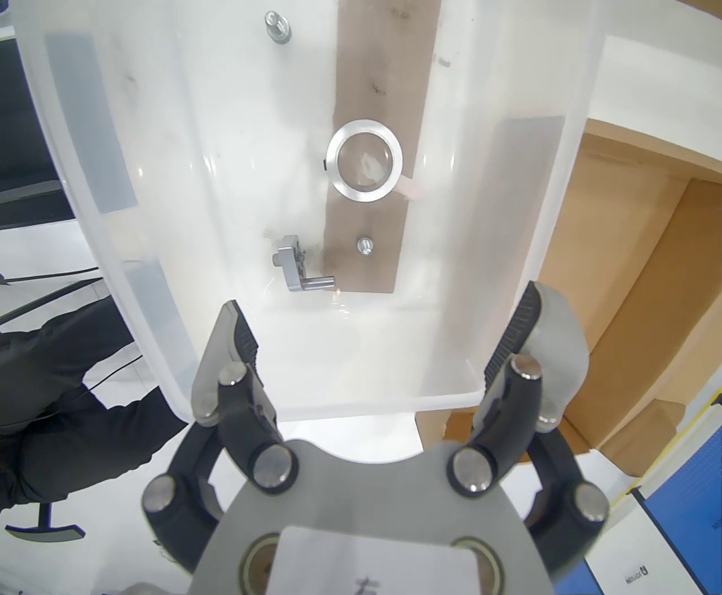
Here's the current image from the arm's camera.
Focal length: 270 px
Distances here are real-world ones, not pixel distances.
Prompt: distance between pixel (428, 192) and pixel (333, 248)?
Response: 82 mm

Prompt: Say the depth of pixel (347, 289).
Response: 230 mm

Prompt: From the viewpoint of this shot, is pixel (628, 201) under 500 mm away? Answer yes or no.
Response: Yes

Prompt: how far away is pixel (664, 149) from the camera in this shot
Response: 133 mm

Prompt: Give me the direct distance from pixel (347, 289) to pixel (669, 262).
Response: 300 mm

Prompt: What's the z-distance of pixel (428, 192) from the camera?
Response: 199 mm

